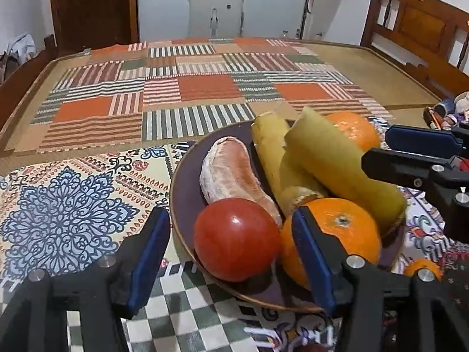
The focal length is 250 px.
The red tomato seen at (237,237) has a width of 4.5 centimetres.
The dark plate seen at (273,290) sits 13.4 centimetres from the camera.
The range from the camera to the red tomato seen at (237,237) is 12.1 centimetres.
